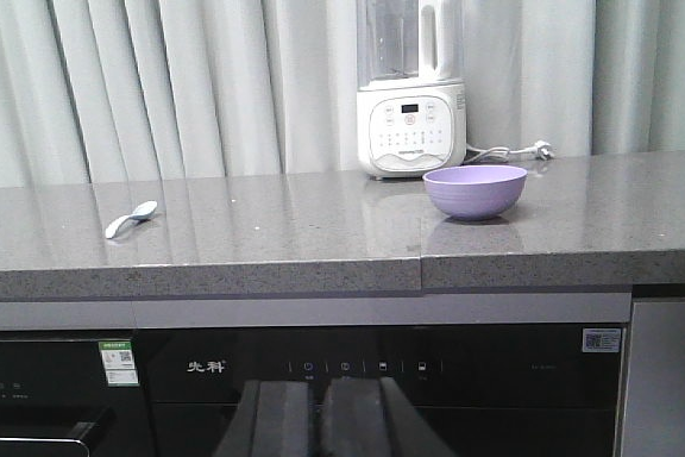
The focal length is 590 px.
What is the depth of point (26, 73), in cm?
134.5
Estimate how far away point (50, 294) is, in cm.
75.8
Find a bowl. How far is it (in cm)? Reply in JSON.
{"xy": [473, 191], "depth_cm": 73.8}
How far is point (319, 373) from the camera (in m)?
0.74
